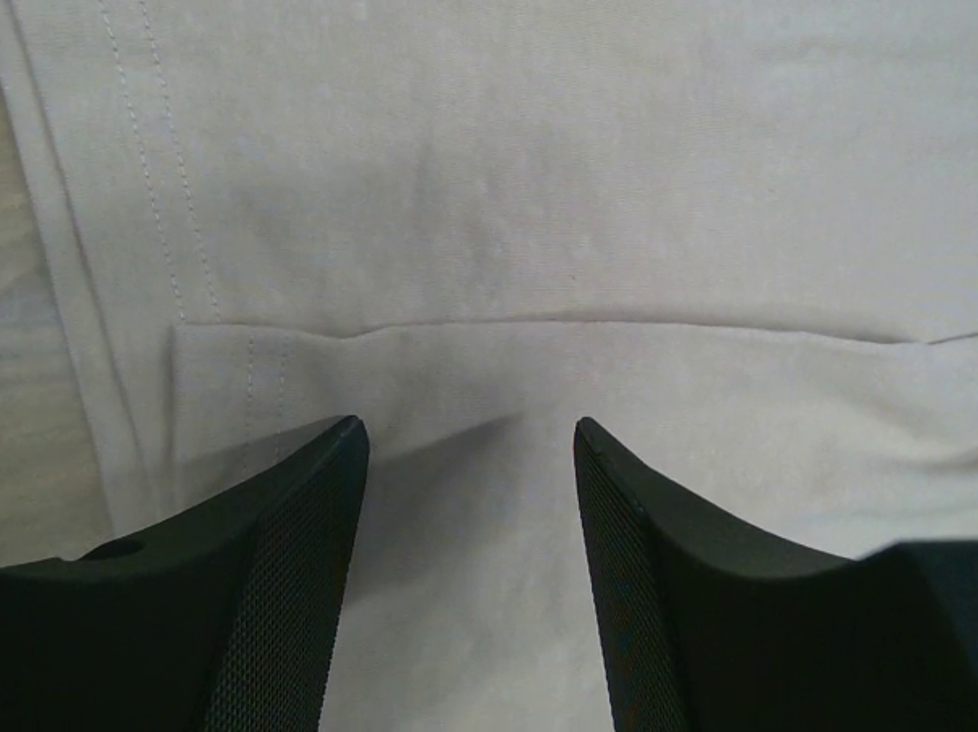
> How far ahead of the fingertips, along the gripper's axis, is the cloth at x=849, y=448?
3.3 centimetres
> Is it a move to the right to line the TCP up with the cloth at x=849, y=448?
yes
